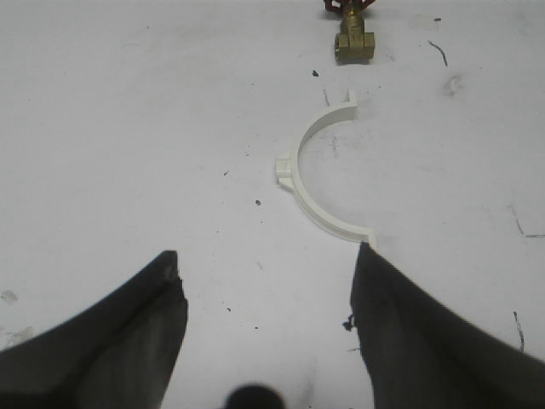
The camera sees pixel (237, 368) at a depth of 28.1 centimeters.
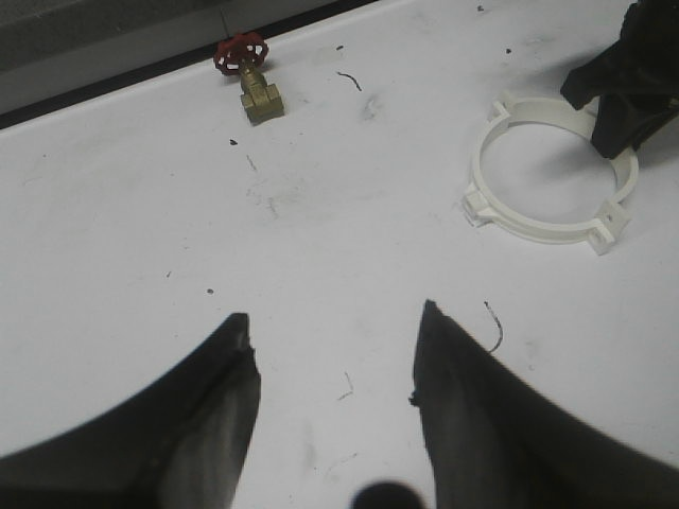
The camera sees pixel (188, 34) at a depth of 49.7 centimeters.
